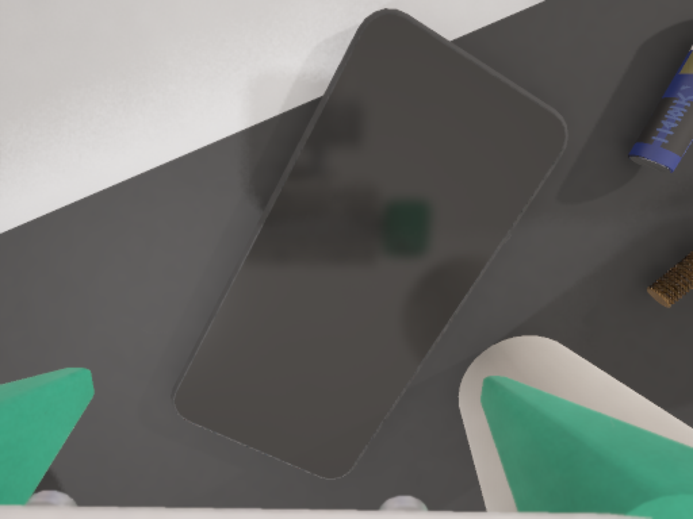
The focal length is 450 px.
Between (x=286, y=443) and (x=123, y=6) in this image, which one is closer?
(x=123, y=6)

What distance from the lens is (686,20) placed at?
145 mm

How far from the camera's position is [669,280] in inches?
6.33

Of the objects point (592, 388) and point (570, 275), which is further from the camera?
point (570, 275)

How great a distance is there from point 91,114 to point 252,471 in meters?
0.148

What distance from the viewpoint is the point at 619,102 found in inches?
5.97

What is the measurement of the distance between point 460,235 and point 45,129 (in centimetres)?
14.2

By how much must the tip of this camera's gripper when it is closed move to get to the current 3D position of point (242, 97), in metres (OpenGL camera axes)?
(-0.021, 0.080, -0.050)

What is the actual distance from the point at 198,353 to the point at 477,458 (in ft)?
0.334

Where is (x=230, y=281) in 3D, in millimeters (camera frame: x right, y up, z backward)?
(-40, -8, -156)

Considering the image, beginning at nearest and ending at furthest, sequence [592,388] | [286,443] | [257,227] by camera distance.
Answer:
[592,388] → [257,227] → [286,443]

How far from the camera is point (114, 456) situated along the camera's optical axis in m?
0.182

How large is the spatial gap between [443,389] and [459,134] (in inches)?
3.90

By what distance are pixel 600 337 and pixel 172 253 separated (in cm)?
16.5

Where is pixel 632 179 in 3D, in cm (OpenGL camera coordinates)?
(10.1, 2.8, -15.9)

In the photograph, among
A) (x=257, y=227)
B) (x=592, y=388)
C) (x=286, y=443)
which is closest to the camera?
(x=592, y=388)

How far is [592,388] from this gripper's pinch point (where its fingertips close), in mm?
90

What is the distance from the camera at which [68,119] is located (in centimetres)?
14.7

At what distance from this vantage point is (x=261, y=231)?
151 mm

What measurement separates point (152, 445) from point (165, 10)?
16.0 centimetres

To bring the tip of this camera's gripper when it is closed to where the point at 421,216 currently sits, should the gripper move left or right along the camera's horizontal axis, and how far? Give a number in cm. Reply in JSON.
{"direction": "right", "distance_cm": 3.8}

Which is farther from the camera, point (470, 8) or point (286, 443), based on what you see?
point (286, 443)

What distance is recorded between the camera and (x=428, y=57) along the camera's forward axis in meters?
0.138

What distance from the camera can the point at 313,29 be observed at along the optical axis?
14.2cm

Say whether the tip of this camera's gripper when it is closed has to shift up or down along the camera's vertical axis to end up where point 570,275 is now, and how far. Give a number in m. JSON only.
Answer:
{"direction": "up", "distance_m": 0.022}

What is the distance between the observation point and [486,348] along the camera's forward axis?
176mm

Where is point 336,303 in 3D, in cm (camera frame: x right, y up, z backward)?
(-0.4, -1.6, -15.9)
